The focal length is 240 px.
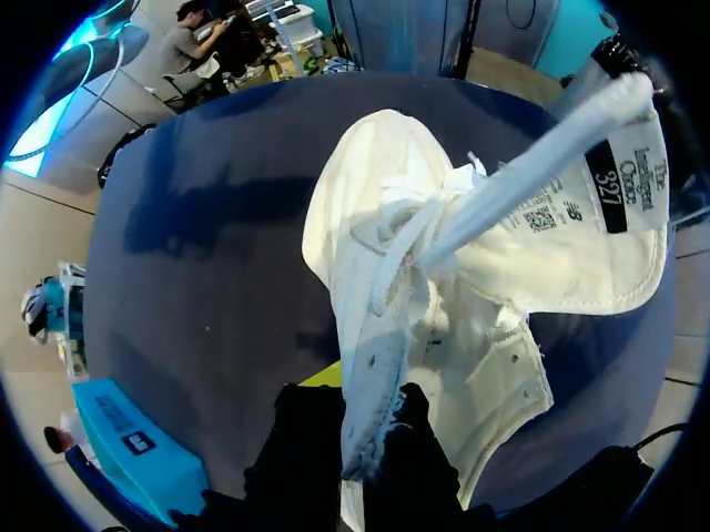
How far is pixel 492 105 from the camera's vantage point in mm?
223

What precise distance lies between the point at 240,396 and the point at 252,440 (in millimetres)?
66

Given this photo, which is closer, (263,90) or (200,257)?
(200,257)

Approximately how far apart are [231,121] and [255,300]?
0.974ft

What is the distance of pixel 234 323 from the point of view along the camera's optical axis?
0.242m

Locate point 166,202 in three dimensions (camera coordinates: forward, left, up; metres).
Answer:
(0.292, 0.315, 0.117)

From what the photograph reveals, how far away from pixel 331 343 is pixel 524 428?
0.828 ft

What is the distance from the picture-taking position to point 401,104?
242mm

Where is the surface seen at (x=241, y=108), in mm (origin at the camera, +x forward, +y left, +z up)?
(289, 187, 274)

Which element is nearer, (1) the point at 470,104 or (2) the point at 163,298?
(1) the point at 470,104

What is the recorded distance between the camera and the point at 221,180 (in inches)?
10.71

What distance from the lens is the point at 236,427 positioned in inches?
8.93

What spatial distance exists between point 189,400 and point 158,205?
0.328 m

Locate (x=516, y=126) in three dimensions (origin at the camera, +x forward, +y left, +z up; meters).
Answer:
(0.214, -0.222, 0.197)

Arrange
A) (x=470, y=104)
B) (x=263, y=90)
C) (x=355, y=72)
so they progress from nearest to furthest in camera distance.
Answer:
(x=470, y=104) → (x=355, y=72) → (x=263, y=90)

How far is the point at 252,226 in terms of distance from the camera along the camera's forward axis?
0.828 feet

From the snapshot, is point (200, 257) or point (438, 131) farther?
point (200, 257)

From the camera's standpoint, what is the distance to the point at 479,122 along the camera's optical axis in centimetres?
22.4

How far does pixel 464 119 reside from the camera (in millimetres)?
227

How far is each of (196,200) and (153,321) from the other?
20.7cm

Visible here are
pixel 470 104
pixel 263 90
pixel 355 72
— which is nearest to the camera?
pixel 470 104

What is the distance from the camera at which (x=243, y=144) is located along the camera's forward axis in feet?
0.898

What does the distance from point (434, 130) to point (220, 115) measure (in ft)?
1.161
